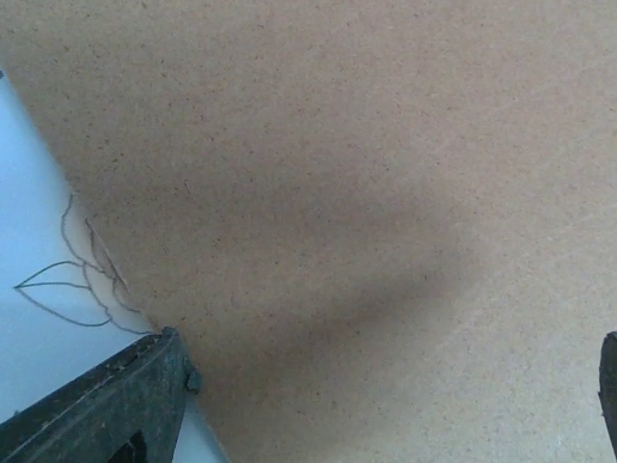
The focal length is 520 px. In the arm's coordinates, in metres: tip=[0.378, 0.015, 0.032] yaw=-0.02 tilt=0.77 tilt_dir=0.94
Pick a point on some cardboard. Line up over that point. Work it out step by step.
Cardboard: pixel (472, 104)
Where the gripper would land: (343, 345)
Offset right in the picture ≈ 0.035 m
Offset up in the picture ≈ 0.059 m
Picture right, in the arm's axes = (cos(yaw), sin(yaw)) = (cos(-0.02), sin(-0.02)) = (1.000, -0.020)
Picture up, in the arm's axes = (-sin(yaw), cos(yaw)) = (0.020, 1.000)
Move = offset right × picture right + offset up × picture up = 0.035 × (1.000, -0.020) + 0.059 × (0.020, 1.000) = (0.036, 0.058) m
New position = tip + move = (0.378, 0.015) + (0.036, 0.058) = (0.414, 0.073) m
Distance to move = √(0.036² + 0.058²) = 0.068 m
Lined up already (within 0.02 m)? 0.068 ≥ 0.02, so no
